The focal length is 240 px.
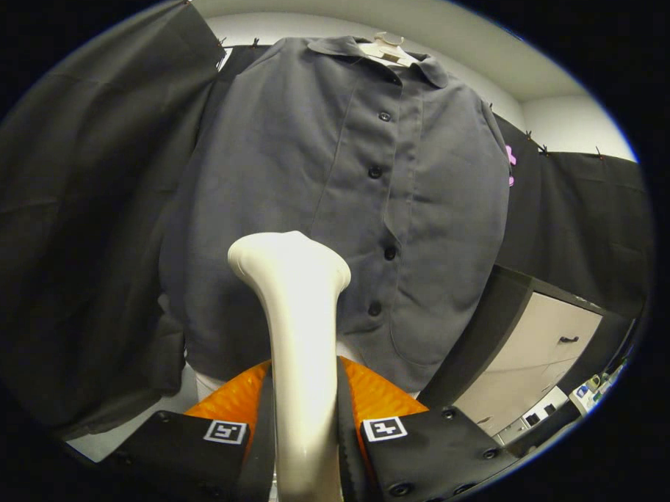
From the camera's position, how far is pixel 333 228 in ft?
0.882

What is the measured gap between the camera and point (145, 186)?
1.976ft

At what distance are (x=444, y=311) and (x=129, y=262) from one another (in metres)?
0.908

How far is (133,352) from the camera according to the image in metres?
0.627

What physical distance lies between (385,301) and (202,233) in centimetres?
22.3

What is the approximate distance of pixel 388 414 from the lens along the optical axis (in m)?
0.075

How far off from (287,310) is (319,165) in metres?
0.209

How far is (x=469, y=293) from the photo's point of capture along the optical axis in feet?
0.990

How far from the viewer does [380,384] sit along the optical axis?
0.337 ft

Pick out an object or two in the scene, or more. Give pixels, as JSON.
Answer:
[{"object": "pale hanger", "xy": [388, 48]}]

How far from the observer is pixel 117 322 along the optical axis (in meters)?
0.561

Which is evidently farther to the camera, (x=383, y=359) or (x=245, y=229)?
(x=383, y=359)

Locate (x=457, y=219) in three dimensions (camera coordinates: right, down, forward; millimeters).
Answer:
(166, -50, 294)

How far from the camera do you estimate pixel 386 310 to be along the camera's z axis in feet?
0.917

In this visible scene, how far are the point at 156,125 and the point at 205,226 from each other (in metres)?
0.761

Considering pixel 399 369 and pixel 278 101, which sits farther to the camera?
pixel 399 369

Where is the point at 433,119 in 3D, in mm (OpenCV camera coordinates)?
(156, -230, 291)
